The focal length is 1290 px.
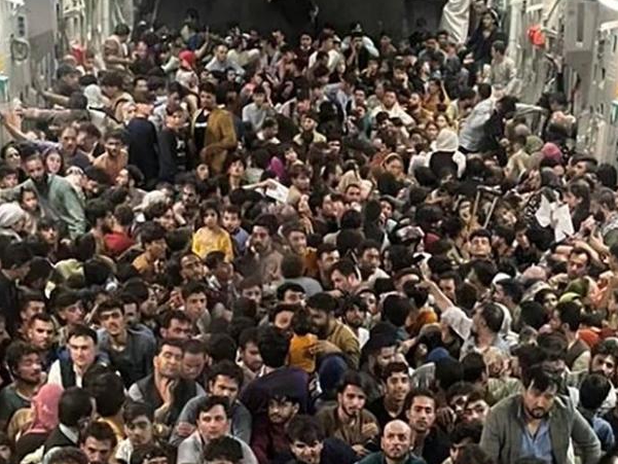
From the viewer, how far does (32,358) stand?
5233 mm

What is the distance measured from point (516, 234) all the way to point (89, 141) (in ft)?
12.1

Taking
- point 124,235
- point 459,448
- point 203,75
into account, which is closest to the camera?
point 459,448

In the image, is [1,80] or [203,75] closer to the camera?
[1,80]

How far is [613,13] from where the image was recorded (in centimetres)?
1057

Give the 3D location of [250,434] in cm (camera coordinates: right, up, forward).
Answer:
(-22, -76, 481)

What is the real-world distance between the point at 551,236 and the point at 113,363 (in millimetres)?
3611

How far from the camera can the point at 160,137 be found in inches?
412

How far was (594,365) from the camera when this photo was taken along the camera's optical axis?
5.43 m

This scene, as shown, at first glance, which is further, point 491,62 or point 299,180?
point 491,62

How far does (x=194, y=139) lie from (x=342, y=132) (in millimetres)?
1782

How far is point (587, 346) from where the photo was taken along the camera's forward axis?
5.71 meters

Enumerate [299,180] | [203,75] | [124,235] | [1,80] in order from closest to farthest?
[124,235] < [299,180] < [1,80] < [203,75]

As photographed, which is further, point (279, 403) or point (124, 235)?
point (124, 235)

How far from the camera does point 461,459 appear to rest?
421 centimetres

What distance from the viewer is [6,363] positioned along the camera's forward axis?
5521 mm

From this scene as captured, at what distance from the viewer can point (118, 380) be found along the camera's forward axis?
4817 millimetres

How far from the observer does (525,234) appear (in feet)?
26.3

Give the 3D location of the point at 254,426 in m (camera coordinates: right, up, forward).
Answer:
(-0.21, -0.74, 4.89)

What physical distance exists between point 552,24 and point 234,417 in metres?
8.84

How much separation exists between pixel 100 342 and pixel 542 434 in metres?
1.95

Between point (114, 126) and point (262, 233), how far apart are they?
4.23 meters

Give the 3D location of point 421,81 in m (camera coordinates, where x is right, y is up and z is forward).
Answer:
(1.27, 1.71, 15.00)
